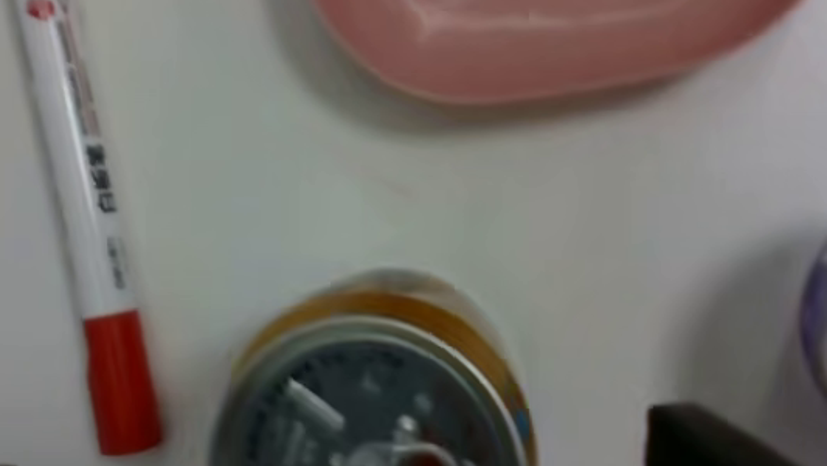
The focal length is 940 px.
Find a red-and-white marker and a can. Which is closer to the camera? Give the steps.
Red-and-white marker: pixel (124, 406), depth ≈ 27.3 cm
Can: pixel (373, 455), depth ≈ 18.7 cm
Depths: 18.7 < 27.3
Closer to the camera: can
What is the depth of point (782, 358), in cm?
25.1
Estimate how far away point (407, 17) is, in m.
0.267
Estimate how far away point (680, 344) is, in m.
0.256
